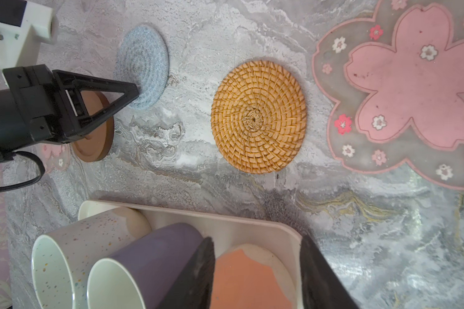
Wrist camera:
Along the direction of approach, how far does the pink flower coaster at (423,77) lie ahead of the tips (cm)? 9.1 centimetres
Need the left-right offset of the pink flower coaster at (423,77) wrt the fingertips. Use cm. 12.6 centimetres to the right
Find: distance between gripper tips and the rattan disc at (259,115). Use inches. 5.2 inches
